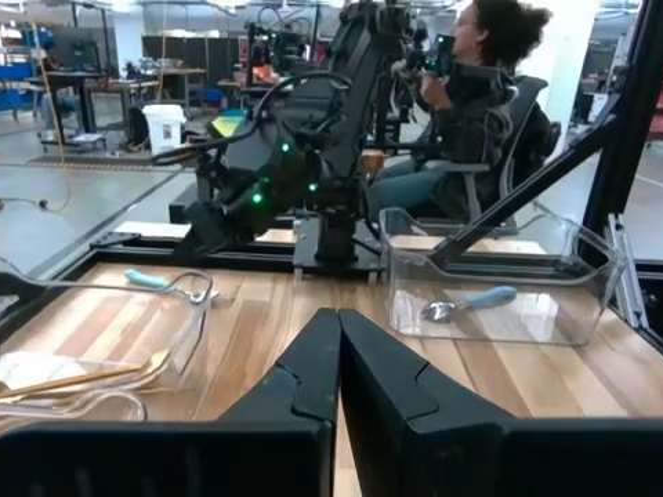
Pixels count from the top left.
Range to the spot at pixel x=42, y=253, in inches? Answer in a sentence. Along the camera's viewing axis, the spot at pixel x=42, y=253 is 103.8 inches out.
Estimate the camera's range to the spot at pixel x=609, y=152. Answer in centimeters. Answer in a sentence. The spot at pixel x=609, y=152 appears at a camera distance of 59.7 centimeters.
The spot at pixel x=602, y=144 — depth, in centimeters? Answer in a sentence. Seen from the camera, the spot at pixel x=602, y=144 lies at a depth of 59.4 centimeters.
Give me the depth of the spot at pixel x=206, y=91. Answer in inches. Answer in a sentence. In camera coordinates, the spot at pixel x=206, y=91 has a depth of 186.3 inches.
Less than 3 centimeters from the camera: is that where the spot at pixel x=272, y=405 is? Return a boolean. False
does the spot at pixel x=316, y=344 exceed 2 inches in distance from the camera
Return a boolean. True
